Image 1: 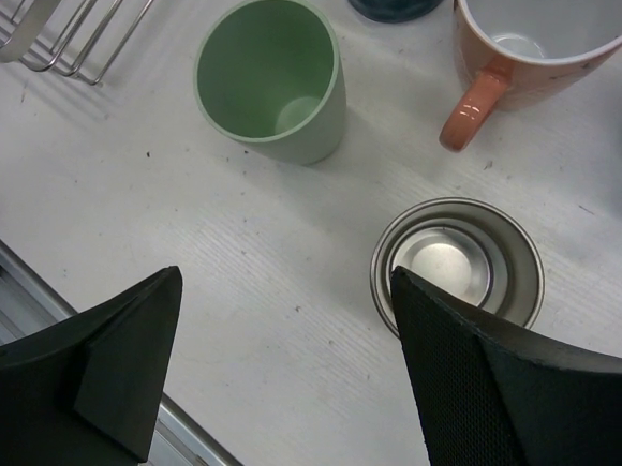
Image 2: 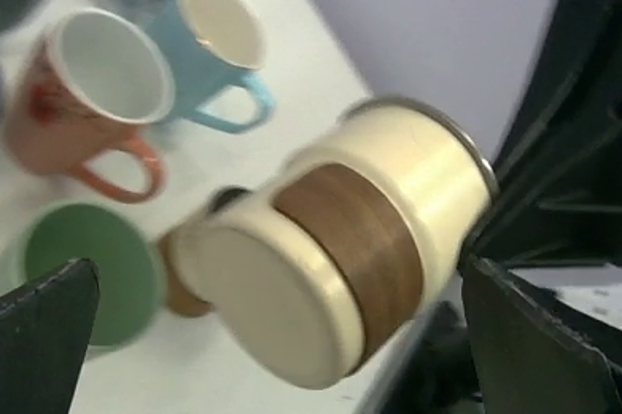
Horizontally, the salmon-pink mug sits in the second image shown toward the left.
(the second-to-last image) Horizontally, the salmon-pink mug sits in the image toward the right.
